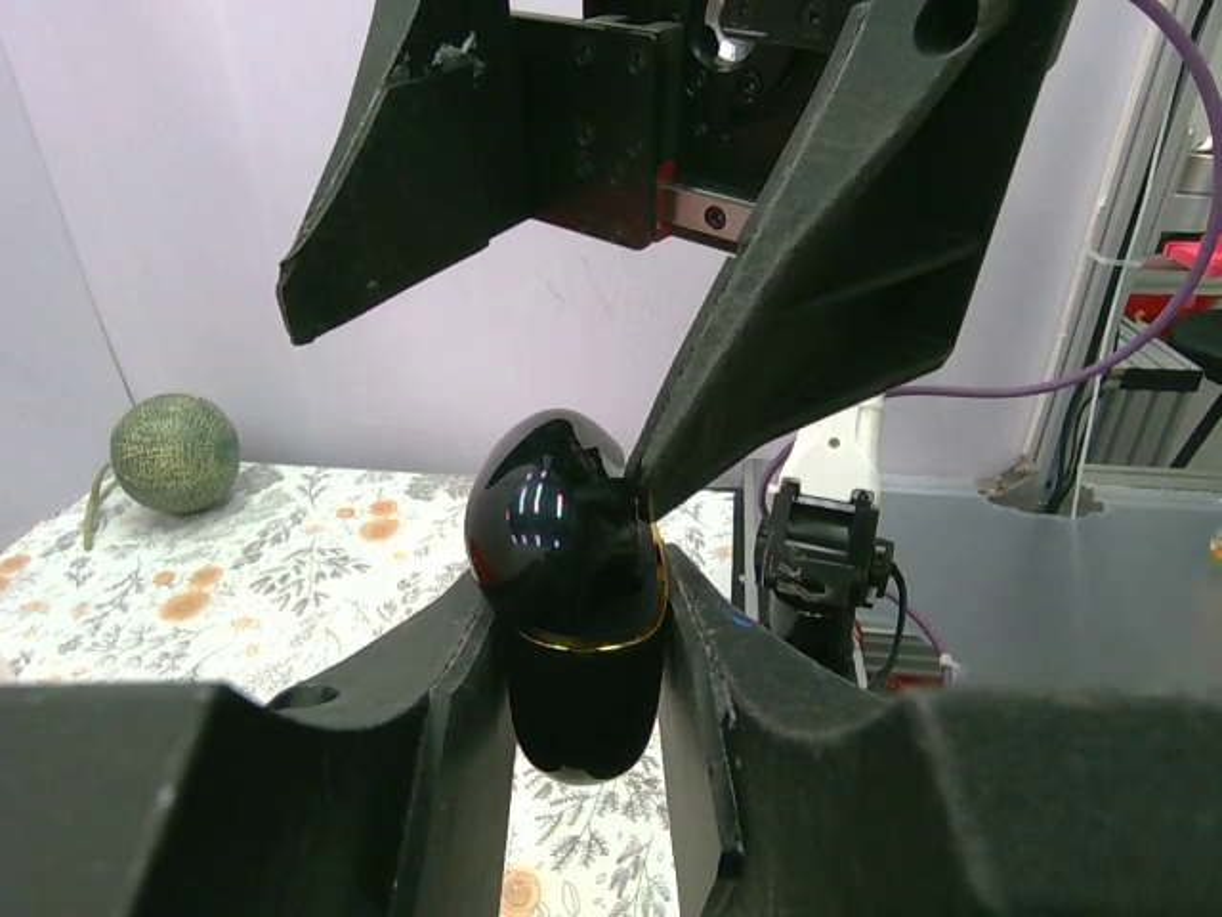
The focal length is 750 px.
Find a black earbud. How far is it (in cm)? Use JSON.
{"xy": [566, 554], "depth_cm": 10.2}
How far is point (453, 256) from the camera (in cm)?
18.4
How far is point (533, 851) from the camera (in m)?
0.442
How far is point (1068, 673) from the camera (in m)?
0.552
